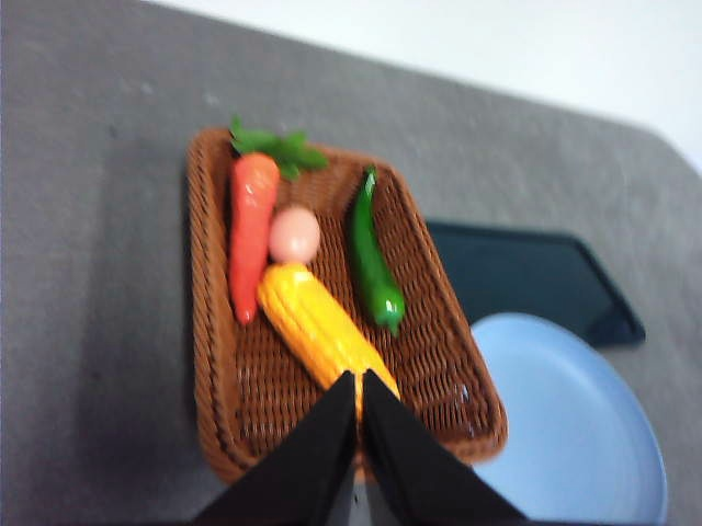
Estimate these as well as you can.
After rotating this photo by 180 degrees, is the green pepper seen at (373, 269) to the left or right of the red-orange carrot seen at (250, 232)?
left
After turning the printed photo 180 degrees, which side of the red-orange carrot seen at (250, 232) is the green pepper seen at (373, 269) on, right or left?
left
Picture a shutter sliding down over the image from the top. Which gets covered first: the red-orange carrot seen at (250, 232) or the corn seen at (316, 324)?
the red-orange carrot
